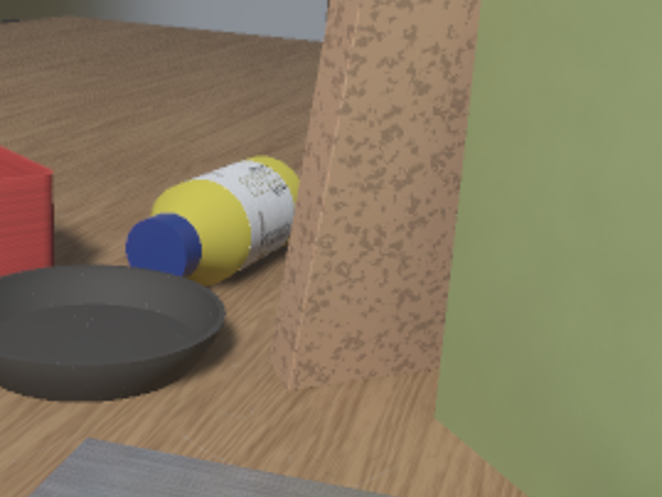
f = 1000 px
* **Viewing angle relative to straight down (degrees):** 72
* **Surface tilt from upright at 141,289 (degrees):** 28
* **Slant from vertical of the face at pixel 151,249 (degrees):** 0
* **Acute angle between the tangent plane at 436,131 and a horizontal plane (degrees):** 77
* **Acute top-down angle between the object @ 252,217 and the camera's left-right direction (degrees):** 67
